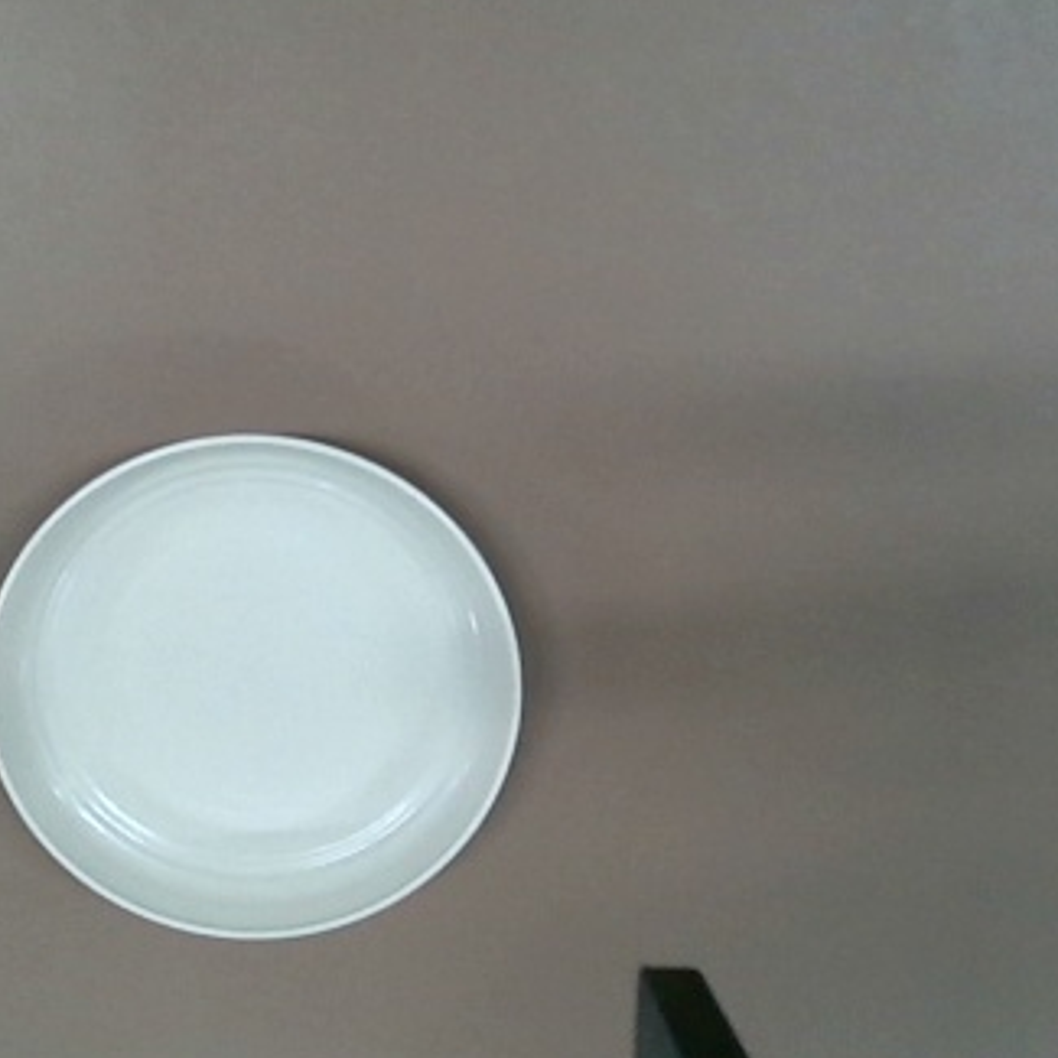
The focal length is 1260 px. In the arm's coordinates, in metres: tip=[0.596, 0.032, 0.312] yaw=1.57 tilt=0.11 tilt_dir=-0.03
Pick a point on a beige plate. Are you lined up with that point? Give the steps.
Beige plate: at (252, 685)
Where the gripper would land: (323, 508)
Offset right in the picture ≈ -0.029 m
Offset up in the picture ≈ -0.069 m
Picture right, in the arm's axes = (cos(yaw), sin(yaw)) = (cos(1.57), sin(1.57)) = (0.001, 1.000)
Picture up, in the arm's axes = (-sin(yaw), cos(yaw)) = (-1.000, 0.001)
Move = offset right * picture right + offset up * picture up = -0.029 * (0.001, 1.000) + (-0.069) * (-1.000, 0.001) = (0.069, -0.029) m
New position = tip + move = (0.596, 0.032) + (0.069, -0.029) = (0.665, 0.003) m
Length of the move = sqrt(0.069^2 + (-0.029)^2) = 0.075 m
Lined up (within 0.02 m)? 0.075 >= 0.02, so no
